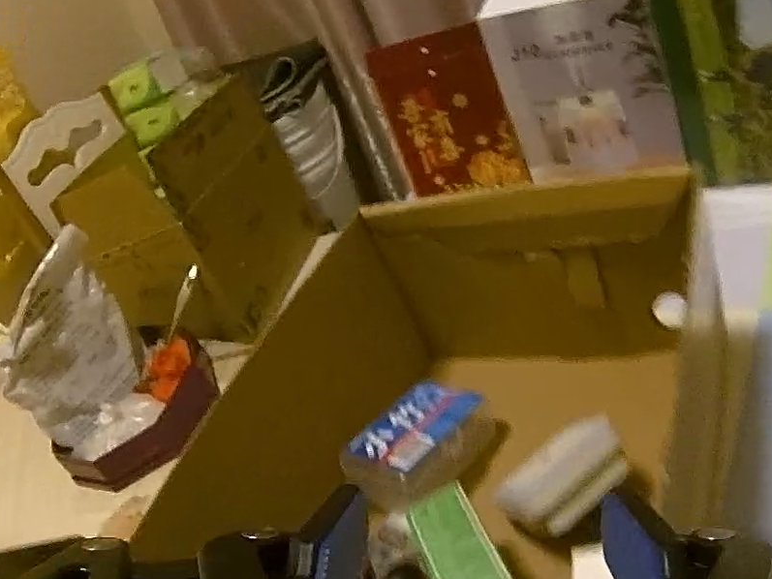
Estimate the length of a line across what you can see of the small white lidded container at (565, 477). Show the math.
Physical span: about 6.5 cm
Edges: (515, 524), (618, 436)
Apparent span = sqrt((618 - 515)^2 + (524 - 436)^2) = 135 px
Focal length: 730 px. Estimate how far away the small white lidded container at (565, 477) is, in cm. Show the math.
Distance = focal length * physical span / apparent span = 730 * 6.5 / 135 = 35.1 cm
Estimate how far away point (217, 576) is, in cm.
8.4
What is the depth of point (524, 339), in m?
0.473
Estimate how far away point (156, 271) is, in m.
1.150
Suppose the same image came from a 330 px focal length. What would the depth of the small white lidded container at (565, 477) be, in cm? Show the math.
Distance = focal length * physical span / apparent span = 330 * 6.5 / 135 = 15.9 cm
